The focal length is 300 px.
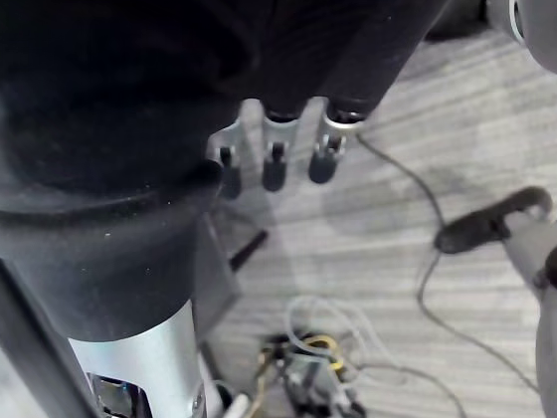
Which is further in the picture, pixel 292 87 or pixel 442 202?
pixel 442 202

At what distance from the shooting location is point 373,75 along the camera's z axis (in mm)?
79

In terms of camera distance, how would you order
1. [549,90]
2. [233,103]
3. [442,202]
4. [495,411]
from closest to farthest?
1. [233,103]
2. [549,90]
3. [442,202]
4. [495,411]

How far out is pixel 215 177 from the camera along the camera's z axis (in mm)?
66

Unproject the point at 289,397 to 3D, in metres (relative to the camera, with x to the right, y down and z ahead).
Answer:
(0.035, 0.593, 0.928)

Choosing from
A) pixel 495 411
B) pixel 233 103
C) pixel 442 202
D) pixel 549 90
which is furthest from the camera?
pixel 495 411

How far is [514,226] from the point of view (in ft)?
1.70

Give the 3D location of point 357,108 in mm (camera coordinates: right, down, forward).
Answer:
(26, -33, 101)

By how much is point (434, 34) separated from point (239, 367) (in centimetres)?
107.7

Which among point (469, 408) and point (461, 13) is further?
point (469, 408)

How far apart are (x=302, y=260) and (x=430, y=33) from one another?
524mm

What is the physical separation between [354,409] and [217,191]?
100.4 cm

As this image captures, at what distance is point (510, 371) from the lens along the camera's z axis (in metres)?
0.67

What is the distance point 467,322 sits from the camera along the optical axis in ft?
2.17

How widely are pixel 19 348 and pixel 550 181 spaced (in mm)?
763

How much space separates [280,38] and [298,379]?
97.4cm

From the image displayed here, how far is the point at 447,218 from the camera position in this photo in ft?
1.97

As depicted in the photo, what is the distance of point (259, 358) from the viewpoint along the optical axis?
97.8 cm

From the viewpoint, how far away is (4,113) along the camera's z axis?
3.9 cm

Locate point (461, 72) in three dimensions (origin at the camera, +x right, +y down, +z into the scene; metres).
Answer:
(0.293, -0.221, 0.510)

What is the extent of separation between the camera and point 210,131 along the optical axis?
61 millimetres

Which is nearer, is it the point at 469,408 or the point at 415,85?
the point at 415,85

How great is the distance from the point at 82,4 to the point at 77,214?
3.2 cm
